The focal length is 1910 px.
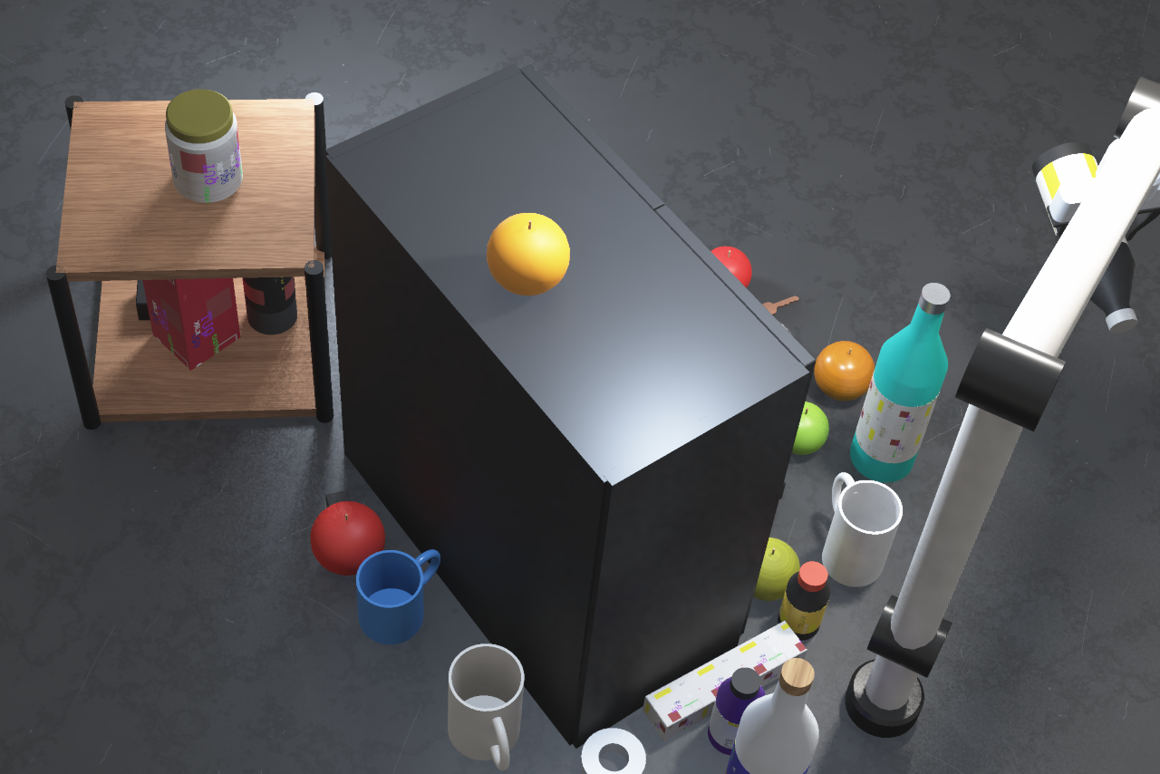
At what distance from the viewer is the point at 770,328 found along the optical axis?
1718 millimetres

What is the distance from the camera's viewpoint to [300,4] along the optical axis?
265.2cm

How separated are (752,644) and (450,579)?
1.099 feet

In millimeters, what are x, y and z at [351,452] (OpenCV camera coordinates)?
(-261, 75, 2183)

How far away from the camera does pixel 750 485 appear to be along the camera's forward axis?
1.790m

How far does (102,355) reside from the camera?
7.385ft

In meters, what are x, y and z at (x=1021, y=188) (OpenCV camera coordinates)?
(0.585, -0.263, 2.528)

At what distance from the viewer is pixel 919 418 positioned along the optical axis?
2.133m

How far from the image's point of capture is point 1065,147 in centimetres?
203.6

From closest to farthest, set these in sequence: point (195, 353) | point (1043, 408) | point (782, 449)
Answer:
point (1043, 408)
point (782, 449)
point (195, 353)

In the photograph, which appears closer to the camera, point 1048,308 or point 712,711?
point 1048,308

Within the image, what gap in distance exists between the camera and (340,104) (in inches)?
100.04

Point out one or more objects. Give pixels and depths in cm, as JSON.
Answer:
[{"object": "bottle", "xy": [903, 392], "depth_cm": 209.3}]

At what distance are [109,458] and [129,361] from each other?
130 mm

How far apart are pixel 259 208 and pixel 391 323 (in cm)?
28.5

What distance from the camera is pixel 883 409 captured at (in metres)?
2.131

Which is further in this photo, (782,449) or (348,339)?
(348,339)

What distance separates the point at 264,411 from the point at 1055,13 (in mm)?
1299
